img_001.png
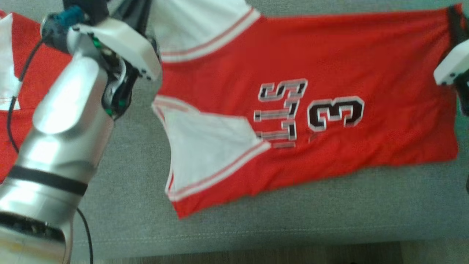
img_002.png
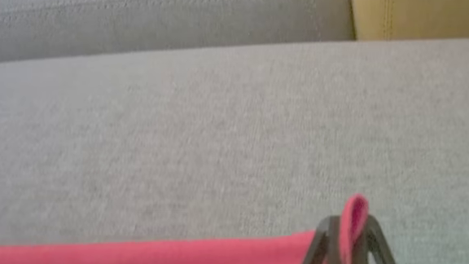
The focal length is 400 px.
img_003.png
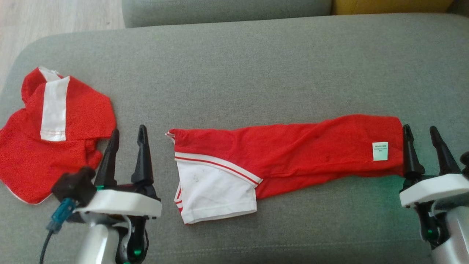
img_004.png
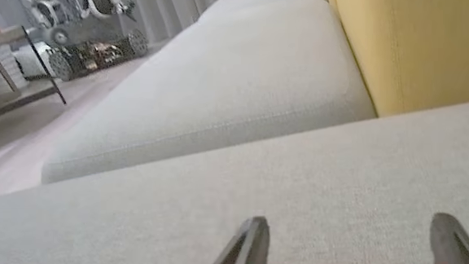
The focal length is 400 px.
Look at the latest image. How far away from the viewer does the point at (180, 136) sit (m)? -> 0.664
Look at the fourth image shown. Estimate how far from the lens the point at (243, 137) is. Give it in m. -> 0.634
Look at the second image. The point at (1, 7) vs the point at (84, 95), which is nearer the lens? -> point at (84, 95)
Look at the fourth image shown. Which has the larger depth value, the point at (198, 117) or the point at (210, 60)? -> point at (210, 60)
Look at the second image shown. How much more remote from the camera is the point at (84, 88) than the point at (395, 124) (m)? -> 0.079
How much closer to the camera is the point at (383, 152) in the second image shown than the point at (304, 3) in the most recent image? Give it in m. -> 1.229
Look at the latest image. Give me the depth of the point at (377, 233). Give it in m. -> 0.239
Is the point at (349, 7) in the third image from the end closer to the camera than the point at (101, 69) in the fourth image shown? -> Yep.
